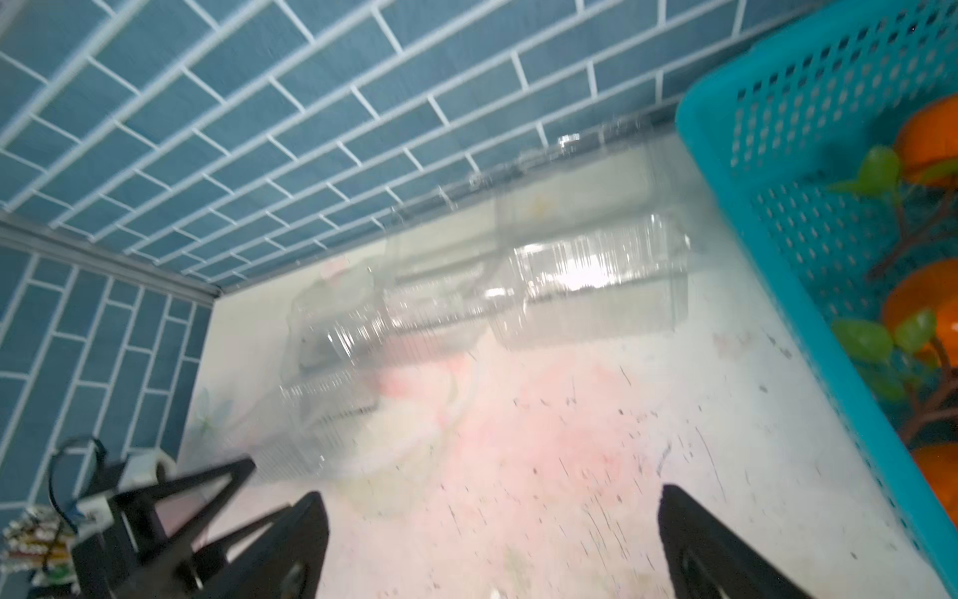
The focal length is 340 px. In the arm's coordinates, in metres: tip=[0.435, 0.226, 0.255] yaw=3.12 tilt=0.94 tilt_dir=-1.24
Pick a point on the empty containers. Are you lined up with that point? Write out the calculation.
Empty containers: at (585, 279)
Where the gripper would land if lowered straight down: (602, 474)
Error right in the picture ≈ 0.006 m (measured in the arm's xy plane; from this camera angle, the point appears left of the landing spot)
Error up in the picture ≈ 0.176 m
Picture right, in the arm's axes = (cos(yaw), sin(yaw)) = (cos(3.12), sin(3.12)) = (-1.000, 0.022)
Picture up, in the arm's axes = (-sin(yaw), cos(yaw)) = (-0.022, -1.000)
Move = error right · picture right + error up · picture up = 0.006 · (-1.000, 0.022) + 0.176 · (-0.022, -1.000) = (-0.010, -0.176) m
Target = tip + move = (0.435, 0.226) + (-0.010, -0.176) = (0.425, 0.050) m
Length of the move = √((-0.010)² + (-0.176)²) = 0.176 m
Lined up (within 0.02 m)? 0.176 ≥ 0.02, so no
